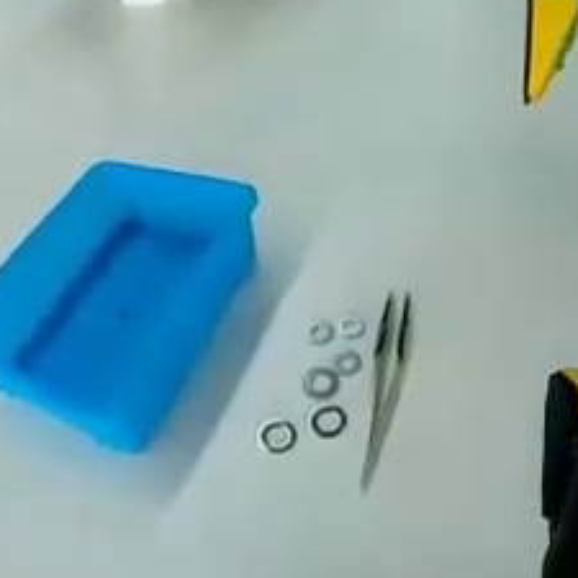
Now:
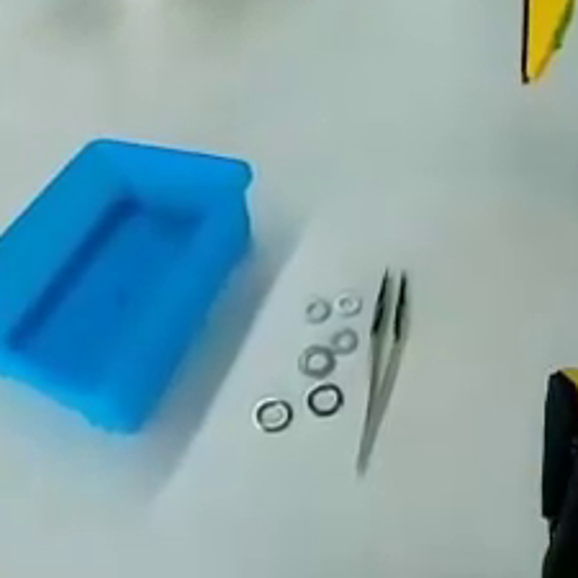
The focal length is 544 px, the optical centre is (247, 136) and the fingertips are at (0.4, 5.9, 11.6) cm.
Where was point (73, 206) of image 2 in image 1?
[79, 228]
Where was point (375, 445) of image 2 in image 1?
[379, 463]
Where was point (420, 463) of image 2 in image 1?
[422, 480]
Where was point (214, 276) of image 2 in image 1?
[218, 298]
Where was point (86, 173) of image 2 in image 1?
[91, 195]
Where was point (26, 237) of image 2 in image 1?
[34, 258]
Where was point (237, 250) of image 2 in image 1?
[241, 273]
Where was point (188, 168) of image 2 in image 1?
[194, 191]
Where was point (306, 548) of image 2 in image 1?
[311, 564]
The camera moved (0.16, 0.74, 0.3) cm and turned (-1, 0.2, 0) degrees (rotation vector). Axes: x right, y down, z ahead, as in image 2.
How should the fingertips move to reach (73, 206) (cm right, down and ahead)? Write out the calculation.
Match in image 1: (79, 228)
Lens distortion: too large to triangulate
Depth ≈ 34.0 cm
Right of the camera ≈ -11.4 cm
Down from the camera ≈ 4.6 cm
Offset = (right, down, depth) - fingertips = (-11.4, 4.6, 34.0) - (0.4, 5.9, 11.6) = (-11.8, -1.3, 22.4) cm
Would closing now pinch that exact spot? no
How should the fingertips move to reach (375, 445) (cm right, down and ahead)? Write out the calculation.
Match in image 1: (379, 463)
Lens distortion: too large to triangulate
Depth ≈ 21.5 cm
Right of the camera ≈ 5.9 cm
Down from the camera ≈ 14.1 cm
Offset = (right, down, depth) - fingertips = (5.9, 14.1, 21.5) - (0.4, 5.9, 11.6) = (5.5, 8.2, 9.9) cm
Would closing now pinch that exact spot? no
